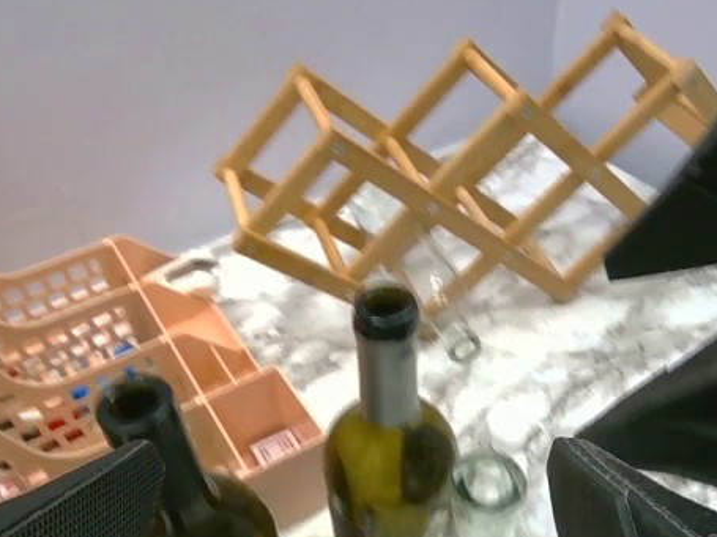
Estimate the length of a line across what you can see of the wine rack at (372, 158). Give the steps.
Real span ≈ 19.7 cm
Edge pixels: (455, 49), (490, 272)
Span in pixels = sqrt((490 - 455)^2 + (272 - 49)^2) = 226 px
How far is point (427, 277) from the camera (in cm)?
64.2
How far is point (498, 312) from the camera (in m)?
0.70
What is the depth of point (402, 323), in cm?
28.3
